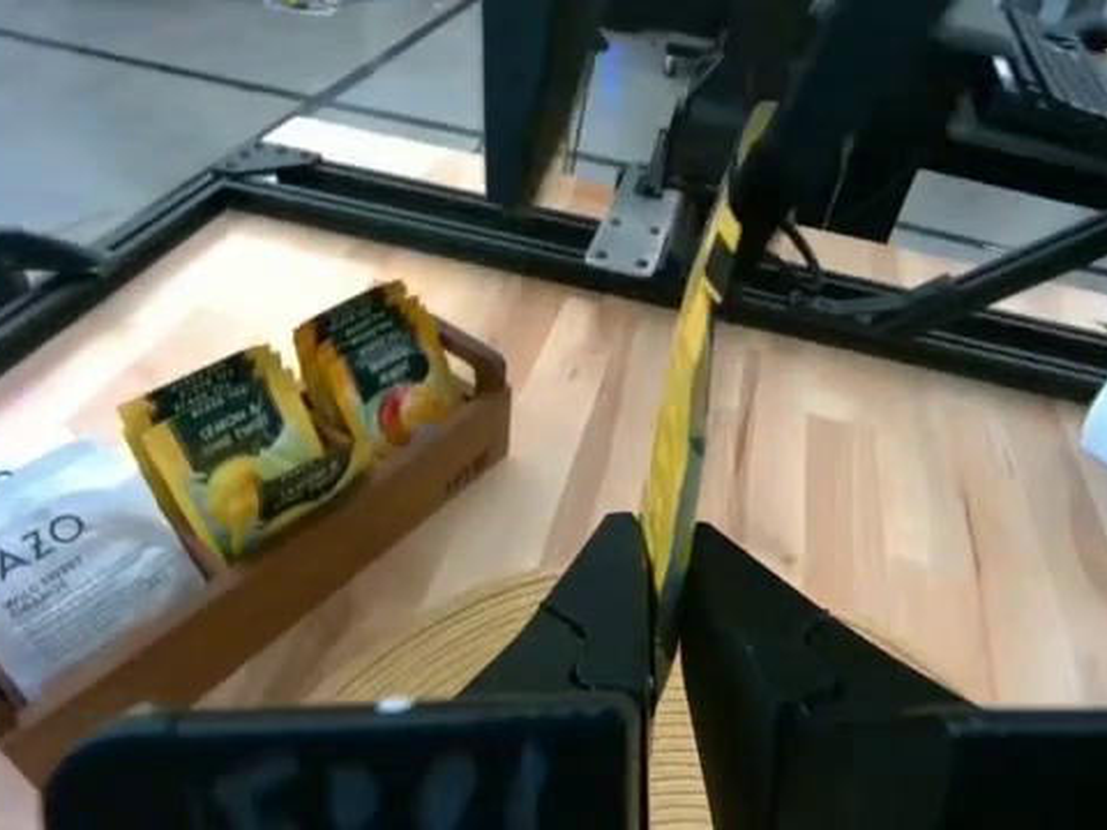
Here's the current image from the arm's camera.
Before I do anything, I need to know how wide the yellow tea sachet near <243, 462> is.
Around 6 cm across.
